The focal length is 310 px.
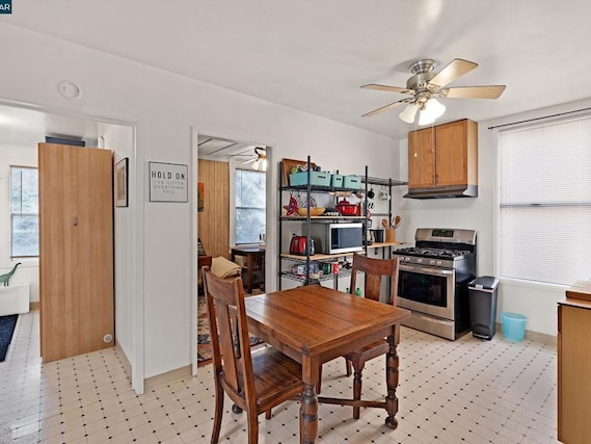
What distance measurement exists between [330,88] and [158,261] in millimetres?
2156

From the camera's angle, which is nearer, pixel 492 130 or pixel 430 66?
pixel 430 66

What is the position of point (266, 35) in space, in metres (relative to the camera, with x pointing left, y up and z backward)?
(0.19, 1.22, -2.01)

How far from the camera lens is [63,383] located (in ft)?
8.11

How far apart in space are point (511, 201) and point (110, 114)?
4.24 metres

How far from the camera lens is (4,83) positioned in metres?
1.85

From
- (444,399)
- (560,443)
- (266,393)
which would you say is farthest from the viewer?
(444,399)

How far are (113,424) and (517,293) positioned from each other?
4.16 m

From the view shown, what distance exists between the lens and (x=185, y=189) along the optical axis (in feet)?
8.53

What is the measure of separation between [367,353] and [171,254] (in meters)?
1.71

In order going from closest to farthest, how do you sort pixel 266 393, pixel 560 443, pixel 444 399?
pixel 266 393 < pixel 560 443 < pixel 444 399

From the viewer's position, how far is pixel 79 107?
211cm

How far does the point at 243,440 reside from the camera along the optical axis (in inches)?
74.5

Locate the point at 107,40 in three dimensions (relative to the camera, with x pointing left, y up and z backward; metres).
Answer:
(1.28, 1.23, -2.05)

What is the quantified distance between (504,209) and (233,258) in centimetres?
434

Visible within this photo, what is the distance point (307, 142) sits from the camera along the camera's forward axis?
139 inches

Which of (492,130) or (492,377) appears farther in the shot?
(492,130)

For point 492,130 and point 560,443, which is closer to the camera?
point 560,443

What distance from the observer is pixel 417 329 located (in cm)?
376

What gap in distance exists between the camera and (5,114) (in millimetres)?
3170

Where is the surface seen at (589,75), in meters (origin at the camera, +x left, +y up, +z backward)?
(-2.44, 1.22, -2.60)

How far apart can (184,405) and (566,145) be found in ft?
14.4

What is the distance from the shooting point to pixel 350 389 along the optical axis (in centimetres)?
248
